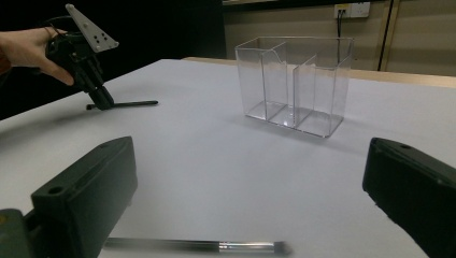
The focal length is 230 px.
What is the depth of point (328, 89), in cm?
24.3
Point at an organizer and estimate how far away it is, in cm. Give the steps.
Position in the image: (294, 68)
Opposite edges: (241, 85), (348, 87)
Size in the image = √((348 − 241)² + (87 − 85)²) = 107 px
Physical size ≈ 13.1 cm
Distance from the camera = focal length × physical size ÷ size in the image = 230 × 13.1 ÷ 107 = 28.2 cm
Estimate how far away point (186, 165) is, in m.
0.272
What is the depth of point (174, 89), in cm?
48.8
